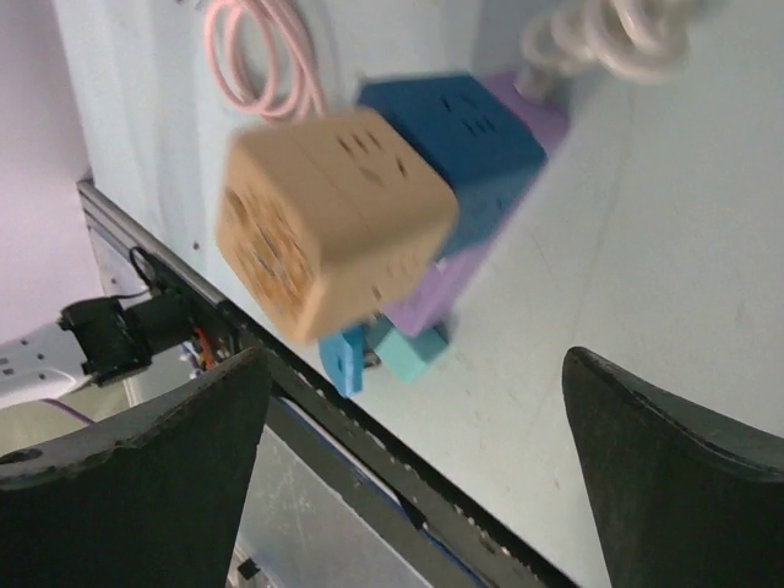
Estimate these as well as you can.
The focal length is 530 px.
In the approach direction, what's the distance between the fingertips and the tan cube located at (x=335, y=221)? Report lengths in centimetres. 2.9 cm
What's the lateral misalignment of the tan cube located at (x=335, y=221) relative to the jaws? Report lengths in centimetres. 2.2 cm to the left
